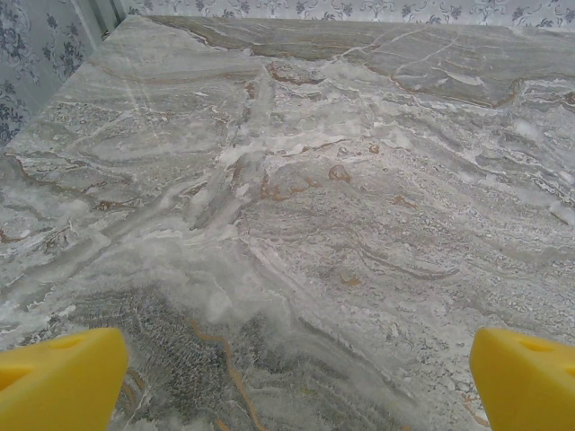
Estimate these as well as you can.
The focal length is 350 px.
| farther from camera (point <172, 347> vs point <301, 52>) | point <301, 52> |
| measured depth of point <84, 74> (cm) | 30.5 |
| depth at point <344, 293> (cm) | 17.1 |
